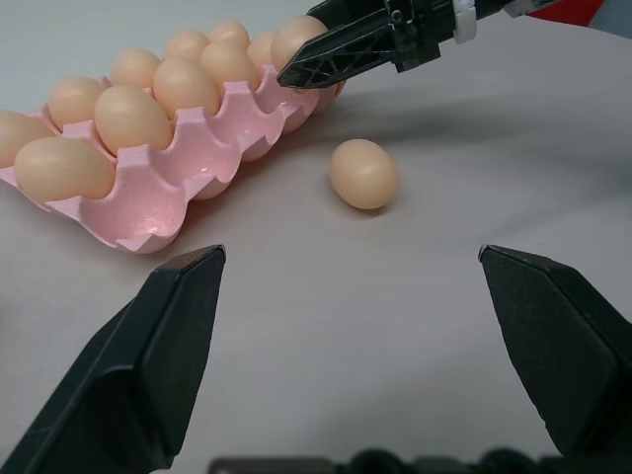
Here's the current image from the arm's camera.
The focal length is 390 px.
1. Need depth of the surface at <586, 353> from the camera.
6.4 cm
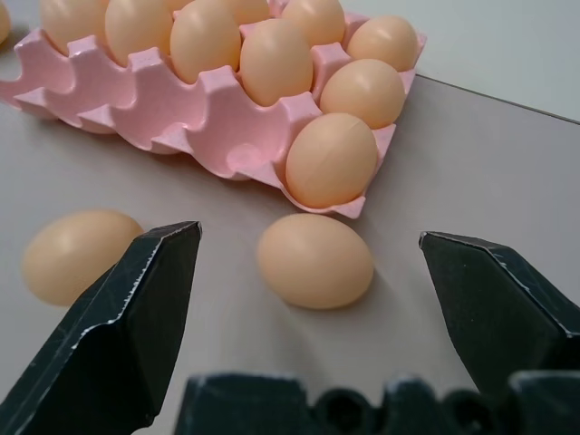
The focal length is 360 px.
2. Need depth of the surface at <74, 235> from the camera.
14.2 cm
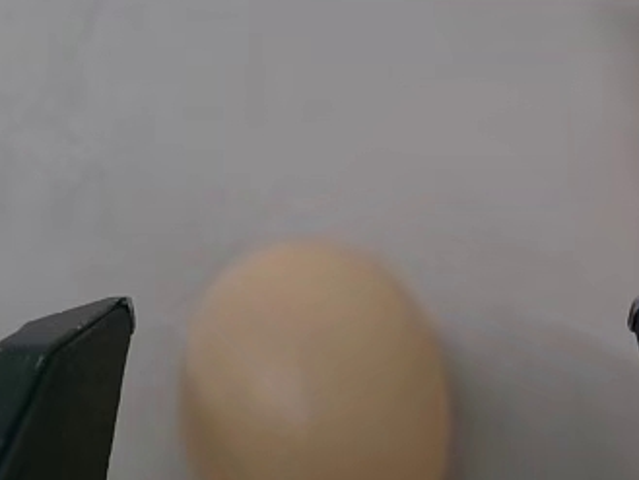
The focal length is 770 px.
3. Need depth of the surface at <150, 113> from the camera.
16.4 cm
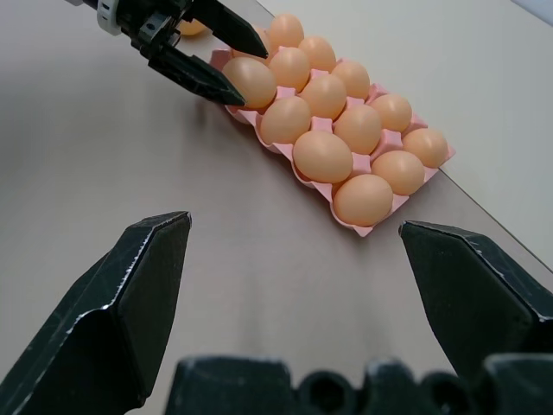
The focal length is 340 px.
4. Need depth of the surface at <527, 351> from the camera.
5.8 cm
